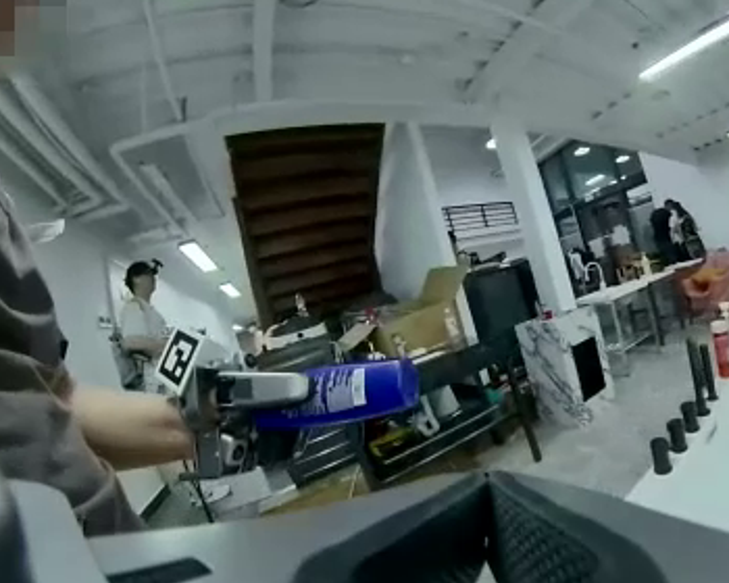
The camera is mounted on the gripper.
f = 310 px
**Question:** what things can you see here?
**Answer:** blue bottle, gripper, cardboard box, stairs, tables, people, ceiling lights

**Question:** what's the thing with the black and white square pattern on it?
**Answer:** a square marker tag

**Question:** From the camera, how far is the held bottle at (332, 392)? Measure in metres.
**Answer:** roughly 0.28 m

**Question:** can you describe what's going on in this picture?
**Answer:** someone's arm is next to a gripper holding a blue bottle in a cluttered workshop-like room, with a staircase and a few people in the background.

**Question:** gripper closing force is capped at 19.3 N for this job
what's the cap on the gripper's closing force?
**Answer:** 19.3 N

